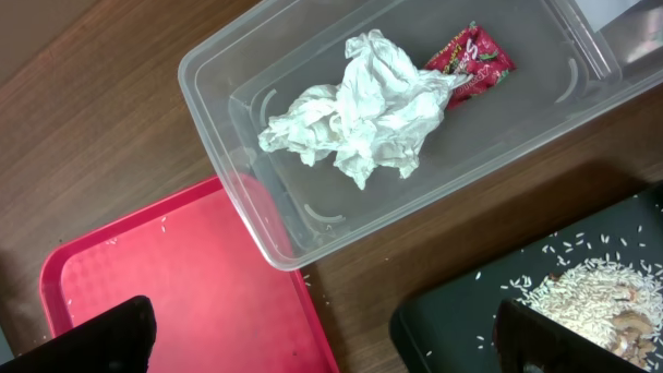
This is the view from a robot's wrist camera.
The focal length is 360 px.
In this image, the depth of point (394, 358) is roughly 33.7 cm.
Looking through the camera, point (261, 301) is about 35.9 cm away.
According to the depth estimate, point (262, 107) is 35.9 cm from the camera.
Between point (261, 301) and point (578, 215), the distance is 30.6 cm.
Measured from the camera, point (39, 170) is 41.2 cm away.
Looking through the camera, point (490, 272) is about 32.1 cm away.
